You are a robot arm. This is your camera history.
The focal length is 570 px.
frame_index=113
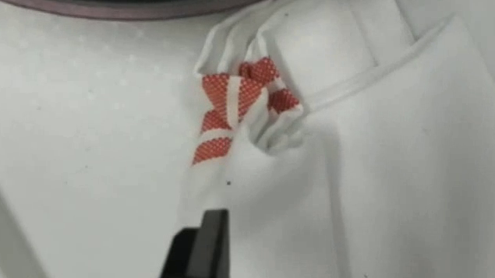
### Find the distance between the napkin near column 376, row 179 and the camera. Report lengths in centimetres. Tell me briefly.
26.3 centimeters.

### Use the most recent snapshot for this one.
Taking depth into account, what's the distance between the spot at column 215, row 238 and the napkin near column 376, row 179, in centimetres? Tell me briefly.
Around 14.1 centimeters.

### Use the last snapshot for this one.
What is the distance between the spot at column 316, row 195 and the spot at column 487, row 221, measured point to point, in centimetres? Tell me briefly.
Estimated: 8.8 centimeters.

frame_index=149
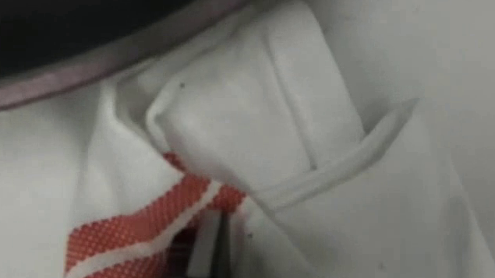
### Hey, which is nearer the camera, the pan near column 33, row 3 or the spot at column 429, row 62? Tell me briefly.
The nearer one is the pan near column 33, row 3.

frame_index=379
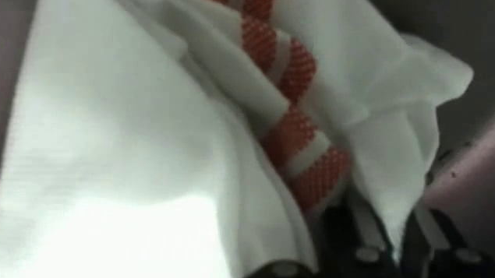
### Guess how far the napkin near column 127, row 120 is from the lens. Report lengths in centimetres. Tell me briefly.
About 15.3 centimeters from the camera.

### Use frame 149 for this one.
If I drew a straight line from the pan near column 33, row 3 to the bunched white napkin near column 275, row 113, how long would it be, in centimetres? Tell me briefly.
That's roughly 7.3 centimeters.

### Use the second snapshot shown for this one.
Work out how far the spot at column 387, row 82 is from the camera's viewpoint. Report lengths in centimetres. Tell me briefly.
19.1 centimeters from the camera.

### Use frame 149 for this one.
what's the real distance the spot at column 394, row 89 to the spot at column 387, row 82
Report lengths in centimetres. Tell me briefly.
That's roughly 0.4 centimeters.

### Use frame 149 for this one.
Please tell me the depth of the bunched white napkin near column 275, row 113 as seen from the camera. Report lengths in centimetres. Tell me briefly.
Roughly 17.4 centimeters from the viewpoint.

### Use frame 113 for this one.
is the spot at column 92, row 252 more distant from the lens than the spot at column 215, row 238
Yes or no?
Yes.

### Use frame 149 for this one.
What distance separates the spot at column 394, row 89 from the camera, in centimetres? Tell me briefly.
19.1 centimeters.

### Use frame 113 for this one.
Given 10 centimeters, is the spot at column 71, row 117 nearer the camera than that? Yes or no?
No.

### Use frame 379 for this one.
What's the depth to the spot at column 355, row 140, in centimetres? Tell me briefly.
Close to 15.6 centimeters.

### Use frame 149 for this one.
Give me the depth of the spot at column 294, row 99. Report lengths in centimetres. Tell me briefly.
Maybe 17.3 centimeters.

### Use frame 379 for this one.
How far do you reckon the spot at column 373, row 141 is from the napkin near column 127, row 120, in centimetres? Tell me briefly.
About 6.6 centimeters apart.

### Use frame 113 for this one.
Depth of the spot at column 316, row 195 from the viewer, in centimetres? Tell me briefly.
Estimated at 25.0 centimeters.

